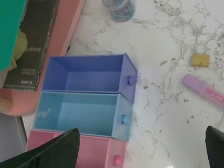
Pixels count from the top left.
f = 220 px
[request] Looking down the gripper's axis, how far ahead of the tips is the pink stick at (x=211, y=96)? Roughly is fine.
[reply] 7 inches
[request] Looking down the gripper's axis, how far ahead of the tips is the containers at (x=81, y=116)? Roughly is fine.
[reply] 8 inches
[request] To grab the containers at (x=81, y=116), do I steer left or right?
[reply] Left
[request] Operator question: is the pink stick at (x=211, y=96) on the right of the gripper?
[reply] Yep
